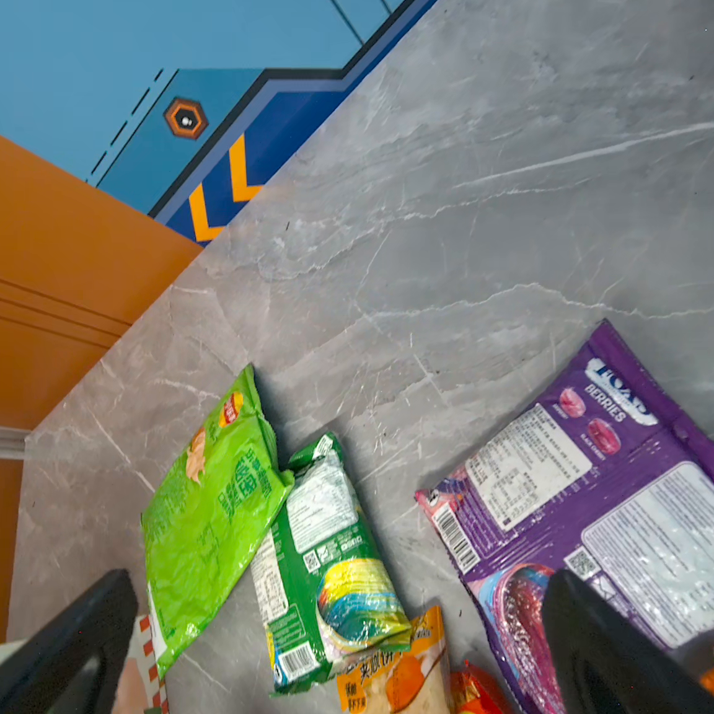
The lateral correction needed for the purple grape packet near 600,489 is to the right.
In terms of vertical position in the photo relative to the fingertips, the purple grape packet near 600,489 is further up.
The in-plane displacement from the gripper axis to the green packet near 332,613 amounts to 1mm left and 206mm down.
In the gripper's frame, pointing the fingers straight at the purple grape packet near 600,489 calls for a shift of 140mm right and 70mm down.
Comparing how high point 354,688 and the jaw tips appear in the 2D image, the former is lower.
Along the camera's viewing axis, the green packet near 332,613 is 302mm out.
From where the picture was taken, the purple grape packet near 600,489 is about 217mm away.
